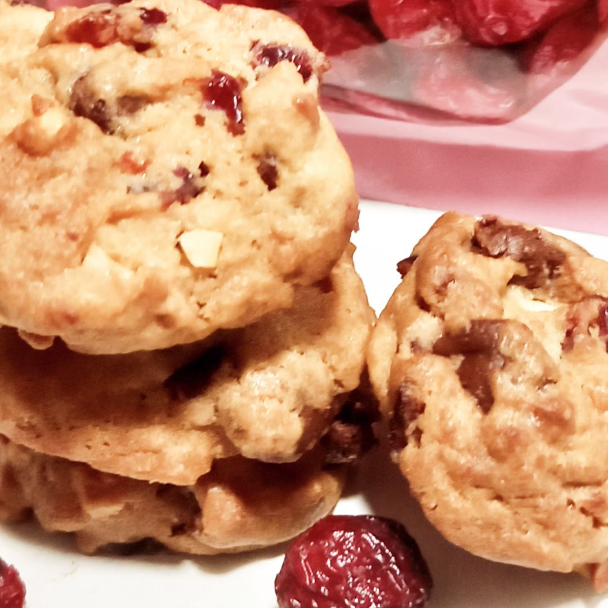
the dried cranberry at pixel 463,89 aperture needed (centimeters) = 0.9
which farther the cranberry piece in cookie at pixel 283,55 vs the dried cranberry in bag at pixel 562,43 = dried cranberry in bag
the dried cranberry at pixel 463,89 camera distance (centimeters) = 16.9
Distance (the cranberry piece in cookie at pixel 283,55, the red dried cranberry at pixel 331,28) (centimeters) = 3.9
